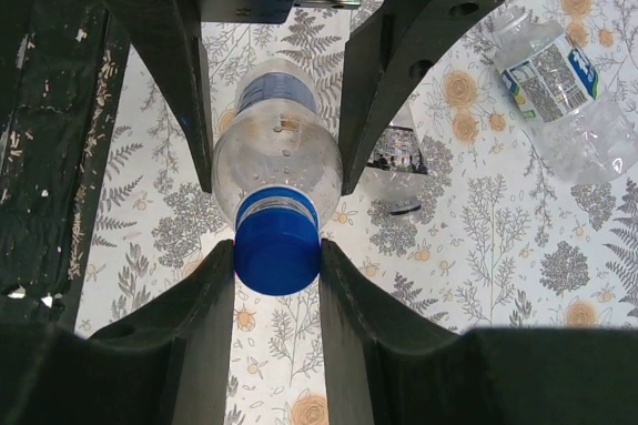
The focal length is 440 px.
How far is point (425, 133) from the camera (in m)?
0.45
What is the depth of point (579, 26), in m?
0.49
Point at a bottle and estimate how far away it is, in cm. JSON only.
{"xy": [276, 172], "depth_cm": 17.0}
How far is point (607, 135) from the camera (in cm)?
41.7
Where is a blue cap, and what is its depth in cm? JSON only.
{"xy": [276, 249], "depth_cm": 14.0}
